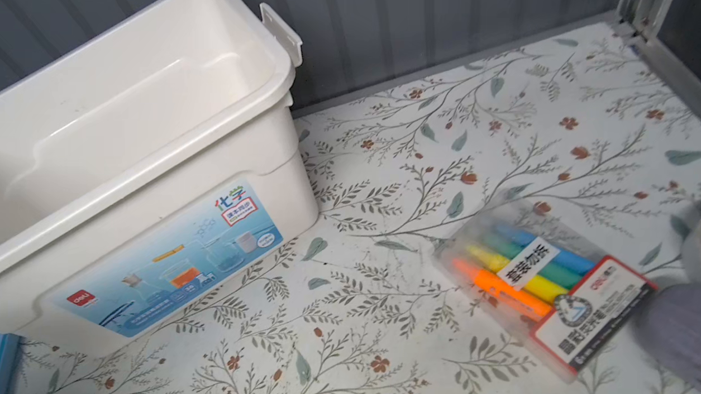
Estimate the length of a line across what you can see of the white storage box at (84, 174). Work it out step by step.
Actual size ≈ 26.1 cm
Opposite edges: (28, 77), (167, 316)
Size in pixels = √((167 − 28)² + (316 − 77)²) = 276 px
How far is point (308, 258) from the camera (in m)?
0.392
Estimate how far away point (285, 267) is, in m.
0.393
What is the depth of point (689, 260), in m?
0.285
